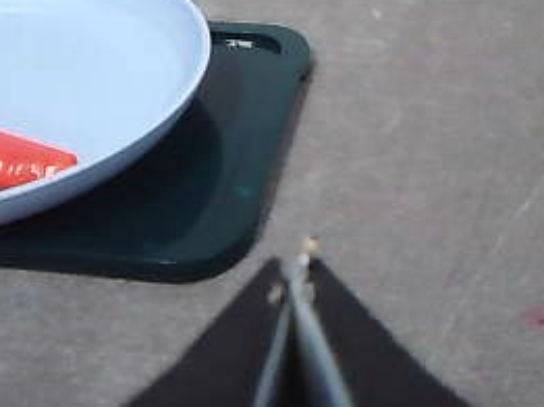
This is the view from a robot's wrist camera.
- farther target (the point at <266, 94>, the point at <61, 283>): the point at <266, 94>
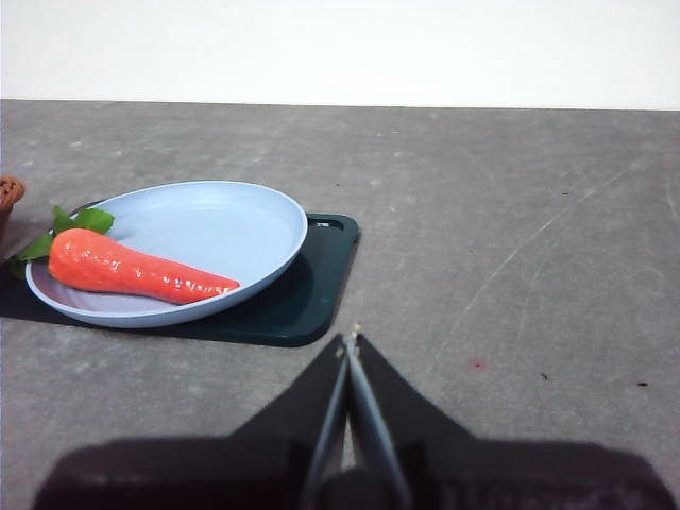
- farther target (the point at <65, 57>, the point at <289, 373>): the point at <65, 57>
